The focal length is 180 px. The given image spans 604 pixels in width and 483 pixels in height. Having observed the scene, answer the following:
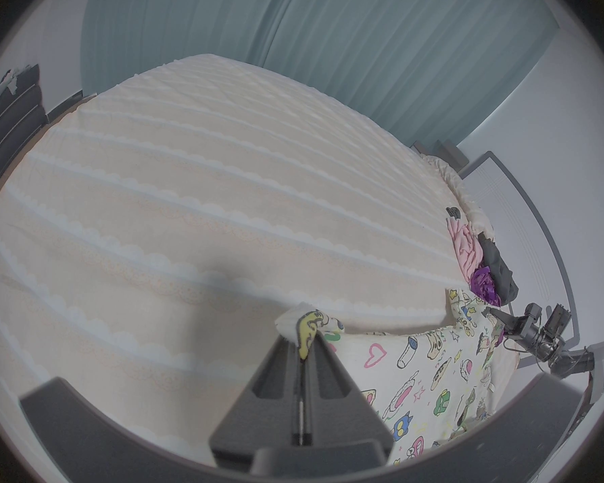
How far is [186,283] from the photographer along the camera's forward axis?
0.142m

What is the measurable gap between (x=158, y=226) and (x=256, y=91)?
519 mm

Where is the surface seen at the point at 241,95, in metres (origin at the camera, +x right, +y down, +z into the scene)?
(-0.162, -0.394, 0.374)

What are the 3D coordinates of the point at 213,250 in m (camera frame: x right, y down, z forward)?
(-0.091, 0.010, 0.168)

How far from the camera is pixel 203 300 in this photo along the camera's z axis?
5.59 inches

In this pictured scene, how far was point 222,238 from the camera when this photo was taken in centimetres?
17.9

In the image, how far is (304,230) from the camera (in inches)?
9.19

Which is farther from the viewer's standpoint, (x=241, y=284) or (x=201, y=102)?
(x=201, y=102)

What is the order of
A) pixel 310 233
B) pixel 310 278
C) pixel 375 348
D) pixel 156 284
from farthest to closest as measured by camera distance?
pixel 310 233 → pixel 310 278 → pixel 156 284 → pixel 375 348

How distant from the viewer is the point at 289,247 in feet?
0.691

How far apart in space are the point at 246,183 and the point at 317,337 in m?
0.217

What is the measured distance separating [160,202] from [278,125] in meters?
0.310

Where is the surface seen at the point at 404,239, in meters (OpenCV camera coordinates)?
(0.217, -0.004, 0.341)

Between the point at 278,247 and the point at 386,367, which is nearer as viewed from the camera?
the point at 386,367

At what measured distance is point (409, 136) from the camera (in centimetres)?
115.8

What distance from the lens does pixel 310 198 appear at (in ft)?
0.889

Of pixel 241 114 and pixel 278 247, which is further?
pixel 241 114

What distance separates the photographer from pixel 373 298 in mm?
228

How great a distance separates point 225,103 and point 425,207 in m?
0.646

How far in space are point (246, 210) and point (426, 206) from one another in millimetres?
590

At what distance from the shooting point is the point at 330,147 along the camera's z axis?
402 mm

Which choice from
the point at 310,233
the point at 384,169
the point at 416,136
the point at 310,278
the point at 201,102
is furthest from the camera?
the point at 416,136

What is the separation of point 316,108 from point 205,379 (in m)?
0.730
